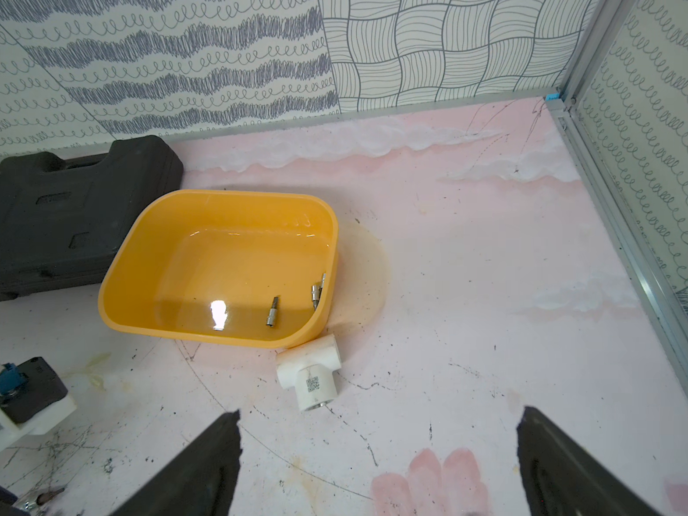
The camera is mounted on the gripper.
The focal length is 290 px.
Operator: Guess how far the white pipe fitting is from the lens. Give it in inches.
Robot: roughly 11 inches
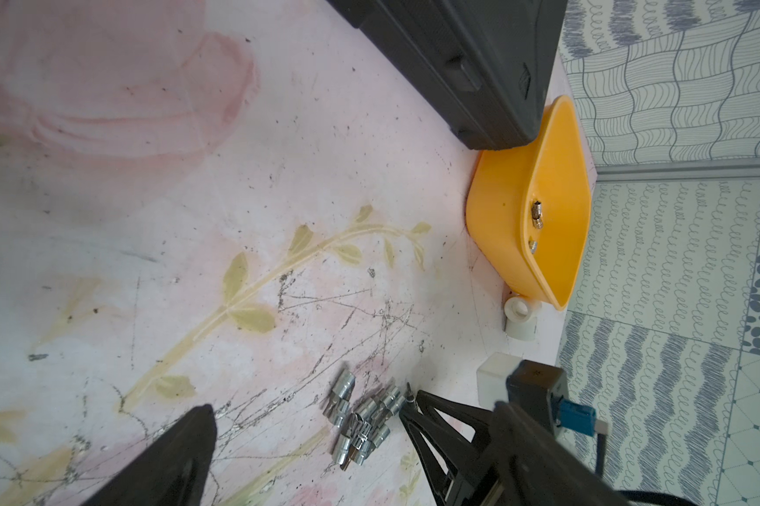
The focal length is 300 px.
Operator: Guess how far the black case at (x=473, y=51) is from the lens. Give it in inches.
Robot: roughly 7 inches
